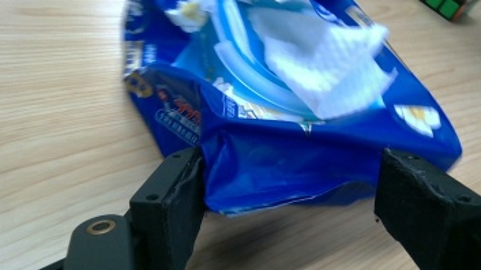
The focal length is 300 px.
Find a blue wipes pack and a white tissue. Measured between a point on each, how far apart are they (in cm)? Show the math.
Blue wipes pack: at (270, 82), depth: about 12.0 cm
White tissue: at (318, 52), depth: about 13.0 cm
Gap in the image plane: about 2.7 cm
Depth gap = 13.0 - 12.0 = 1.0 cm
Distance = sqrt(gap in the image plane^2 + depth gap^2) = sqrt(2.7^2 + 1.0^2) = 2.9 cm
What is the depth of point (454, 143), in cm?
11.1
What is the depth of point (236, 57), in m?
0.12
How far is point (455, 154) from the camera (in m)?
0.11
